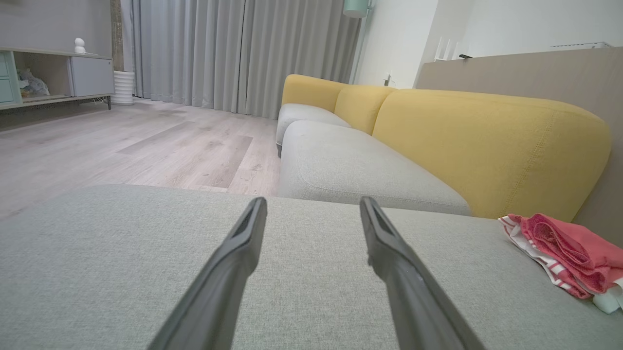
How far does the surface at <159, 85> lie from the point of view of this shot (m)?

3.203 m.

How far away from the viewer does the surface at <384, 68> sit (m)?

2.342 m.

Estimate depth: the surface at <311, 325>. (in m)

0.202 m.

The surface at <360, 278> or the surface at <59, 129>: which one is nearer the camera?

The surface at <360, 278>.

